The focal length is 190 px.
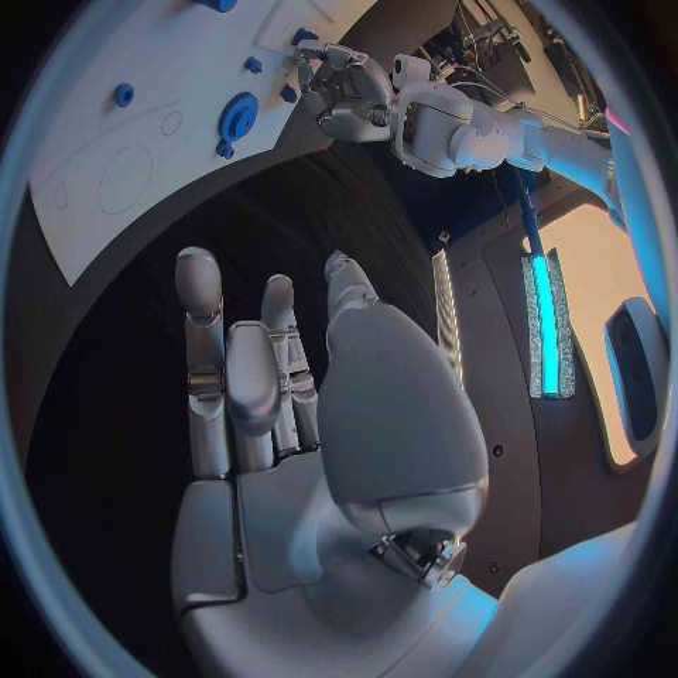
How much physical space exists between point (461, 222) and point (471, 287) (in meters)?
1.06

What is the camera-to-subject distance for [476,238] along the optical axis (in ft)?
6.50

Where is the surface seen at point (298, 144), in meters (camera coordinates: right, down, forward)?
(-0.102, -0.454, 0.439)

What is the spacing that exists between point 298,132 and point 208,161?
304 millimetres

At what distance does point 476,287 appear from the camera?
5.414ft

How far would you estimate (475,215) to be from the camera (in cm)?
204.1

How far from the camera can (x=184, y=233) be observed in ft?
0.79

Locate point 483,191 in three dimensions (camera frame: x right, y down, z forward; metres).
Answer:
(2.096, -1.650, 1.848)

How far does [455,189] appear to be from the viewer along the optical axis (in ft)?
6.69

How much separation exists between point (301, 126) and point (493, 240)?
2490 mm

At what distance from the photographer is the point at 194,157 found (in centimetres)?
16.1

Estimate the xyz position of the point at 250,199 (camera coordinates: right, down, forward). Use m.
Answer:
(-0.191, -0.256, 0.369)

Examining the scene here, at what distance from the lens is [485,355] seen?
125.9 cm

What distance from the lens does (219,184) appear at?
0.924ft

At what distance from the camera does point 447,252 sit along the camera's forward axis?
2.35 meters

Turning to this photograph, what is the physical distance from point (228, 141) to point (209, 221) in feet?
0.45

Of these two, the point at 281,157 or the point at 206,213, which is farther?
the point at 281,157

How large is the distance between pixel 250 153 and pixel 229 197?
0.09 m

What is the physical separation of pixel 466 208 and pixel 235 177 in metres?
2.99
